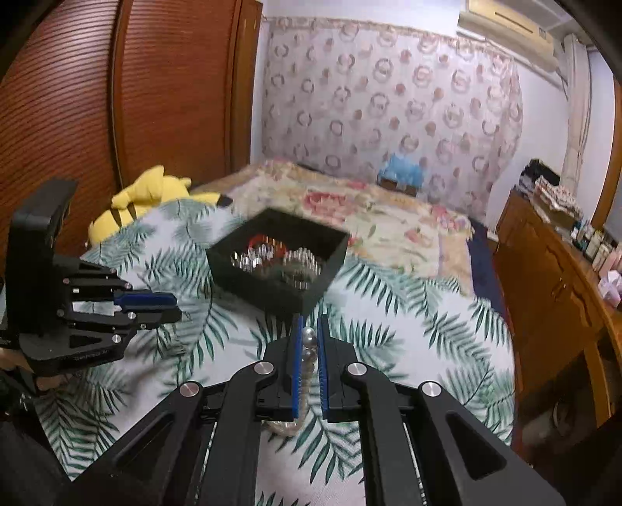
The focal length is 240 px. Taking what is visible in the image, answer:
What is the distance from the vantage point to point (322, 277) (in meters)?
0.250

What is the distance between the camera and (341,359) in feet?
0.288

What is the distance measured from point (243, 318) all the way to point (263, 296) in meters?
0.040

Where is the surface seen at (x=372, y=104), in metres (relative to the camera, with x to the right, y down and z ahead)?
(0.518, -1.304, 1.622)

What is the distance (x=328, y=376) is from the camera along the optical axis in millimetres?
78

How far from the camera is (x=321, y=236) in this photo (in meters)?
0.319

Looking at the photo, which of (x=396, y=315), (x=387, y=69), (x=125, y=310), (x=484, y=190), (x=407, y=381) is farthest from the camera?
(x=484, y=190)

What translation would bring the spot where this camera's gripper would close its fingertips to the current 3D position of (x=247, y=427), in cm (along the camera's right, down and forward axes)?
(-1.8, 0.8, -7.7)

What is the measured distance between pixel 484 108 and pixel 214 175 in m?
2.063

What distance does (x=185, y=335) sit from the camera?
22.7 centimetres

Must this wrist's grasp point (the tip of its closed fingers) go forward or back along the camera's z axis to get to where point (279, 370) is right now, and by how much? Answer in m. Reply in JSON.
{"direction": "back", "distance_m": 0.048}

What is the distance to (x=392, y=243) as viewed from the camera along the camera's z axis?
0.935 m

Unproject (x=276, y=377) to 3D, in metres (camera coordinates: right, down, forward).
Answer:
(-0.012, 0.040, 0.077)

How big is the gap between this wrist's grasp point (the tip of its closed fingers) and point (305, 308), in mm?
106

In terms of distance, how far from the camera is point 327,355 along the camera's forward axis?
8.9cm

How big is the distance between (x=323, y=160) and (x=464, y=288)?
5.694 feet

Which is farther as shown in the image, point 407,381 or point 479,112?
point 479,112

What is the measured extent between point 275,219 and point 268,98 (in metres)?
2.195

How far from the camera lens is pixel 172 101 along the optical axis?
780mm

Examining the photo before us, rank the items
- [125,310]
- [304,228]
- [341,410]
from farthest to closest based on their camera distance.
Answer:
[304,228], [125,310], [341,410]

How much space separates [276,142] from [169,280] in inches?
87.25

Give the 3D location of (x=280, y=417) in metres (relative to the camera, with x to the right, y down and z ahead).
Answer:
(-0.009, 0.050, 0.066)

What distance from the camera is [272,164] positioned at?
4.686 ft

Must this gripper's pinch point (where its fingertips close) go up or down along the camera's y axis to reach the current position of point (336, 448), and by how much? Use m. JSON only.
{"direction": "down", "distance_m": 0.120}

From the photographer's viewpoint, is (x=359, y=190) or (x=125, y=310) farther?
(x=359, y=190)

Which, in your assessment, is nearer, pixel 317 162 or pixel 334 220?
pixel 334 220

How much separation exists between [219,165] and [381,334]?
4.490 feet
